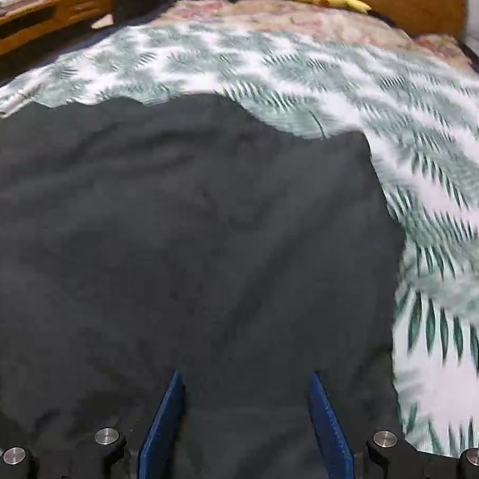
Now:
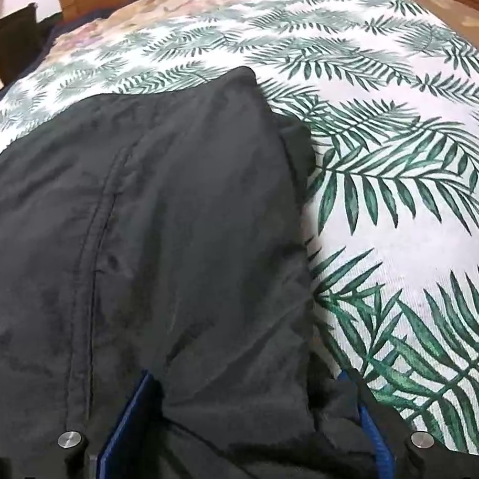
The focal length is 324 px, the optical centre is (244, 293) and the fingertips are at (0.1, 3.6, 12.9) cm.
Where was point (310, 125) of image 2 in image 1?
[405, 228]
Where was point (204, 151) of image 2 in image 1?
[319, 220]
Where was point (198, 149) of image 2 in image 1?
[314, 215]
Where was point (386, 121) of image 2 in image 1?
[465, 250]
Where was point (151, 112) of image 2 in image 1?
[272, 149]
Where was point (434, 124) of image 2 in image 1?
out of view
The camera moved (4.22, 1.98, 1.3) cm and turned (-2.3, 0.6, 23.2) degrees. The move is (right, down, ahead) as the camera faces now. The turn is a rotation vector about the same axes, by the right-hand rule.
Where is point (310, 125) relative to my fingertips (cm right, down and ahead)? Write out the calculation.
Match in image 1: (405, 228)
Lens distortion: too large to triangulate
Depth by eye: about 21.9 cm
Right of the camera: about 5.0 cm
Down from the camera: about -12.8 cm
From the fingertips = (right, down, depth) - fingertips = (5.0, -12.8, 21.9) - (0.1, 3.6, 12.9) = (4.9, -16.4, 9.0) cm
Is that point where the fingertips would close? no
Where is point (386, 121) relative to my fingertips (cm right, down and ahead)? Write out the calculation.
Match in image 1: (465, 250)
Lens distortion: too large to triangulate
Depth by eye: about 21.0 cm
Right of the camera: about 11.1 cm
Down from the camera: about -13.4 cm
From the fingertips = (right, down, depth) - fingertips = (11.1, -13.4, 21.0) - (0.1, 3.6, 12.9) = (11.0, -17.0, 8.1) cm
Is that point where the fingertips would close? no
